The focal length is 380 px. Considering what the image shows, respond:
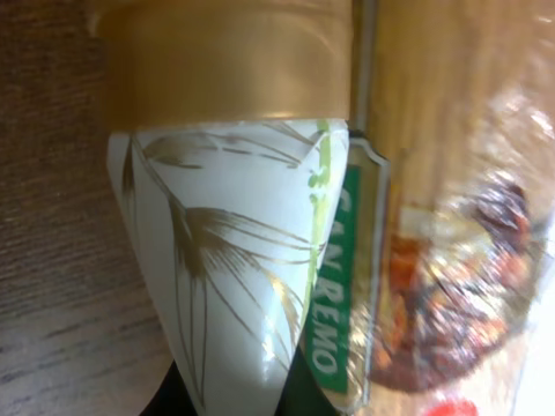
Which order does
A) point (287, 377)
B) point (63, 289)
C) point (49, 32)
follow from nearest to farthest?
point (287, 377) → point (49, 32) → point (63, 289)

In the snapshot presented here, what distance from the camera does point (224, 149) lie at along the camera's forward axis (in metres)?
0.074

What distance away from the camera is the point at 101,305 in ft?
0.394

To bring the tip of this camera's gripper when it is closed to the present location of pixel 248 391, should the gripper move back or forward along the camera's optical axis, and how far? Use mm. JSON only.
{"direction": "back", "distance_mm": 23}

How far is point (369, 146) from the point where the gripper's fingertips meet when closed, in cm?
6.7

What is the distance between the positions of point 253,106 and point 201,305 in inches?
1.60

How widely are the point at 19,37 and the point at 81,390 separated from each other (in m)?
0.116

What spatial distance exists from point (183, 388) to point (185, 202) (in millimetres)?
36

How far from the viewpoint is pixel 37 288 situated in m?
0.113

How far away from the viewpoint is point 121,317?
4.86 inches

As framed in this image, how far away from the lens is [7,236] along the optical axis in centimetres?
10.6

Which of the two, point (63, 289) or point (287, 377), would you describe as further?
point (63, 289)

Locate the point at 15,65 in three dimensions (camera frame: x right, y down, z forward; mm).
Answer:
(-70, -38, 94)

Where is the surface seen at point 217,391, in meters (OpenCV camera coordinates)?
(-0.011, 0.035, 0.071)

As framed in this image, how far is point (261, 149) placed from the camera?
0.075 m

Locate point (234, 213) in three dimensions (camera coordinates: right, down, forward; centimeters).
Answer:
(-0.9, 0.1, 7.4)

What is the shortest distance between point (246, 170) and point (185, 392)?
44mm

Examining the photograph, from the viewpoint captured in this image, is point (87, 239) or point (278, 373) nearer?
point (278, 373)

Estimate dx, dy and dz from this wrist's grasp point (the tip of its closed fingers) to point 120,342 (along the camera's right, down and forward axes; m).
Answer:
(-0.045, 0.013, 0.031)

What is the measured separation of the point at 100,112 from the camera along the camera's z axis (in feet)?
0.337

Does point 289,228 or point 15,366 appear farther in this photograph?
point 15,366

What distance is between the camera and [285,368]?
2.77 inches

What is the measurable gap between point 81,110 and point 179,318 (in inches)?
2.66

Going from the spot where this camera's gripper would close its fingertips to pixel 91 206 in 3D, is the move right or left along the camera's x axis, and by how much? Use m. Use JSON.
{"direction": "left", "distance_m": 0.047}

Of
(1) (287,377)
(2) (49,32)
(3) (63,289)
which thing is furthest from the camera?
(3) (63,289)

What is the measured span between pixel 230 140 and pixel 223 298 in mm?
31

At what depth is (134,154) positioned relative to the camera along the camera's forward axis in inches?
2.95
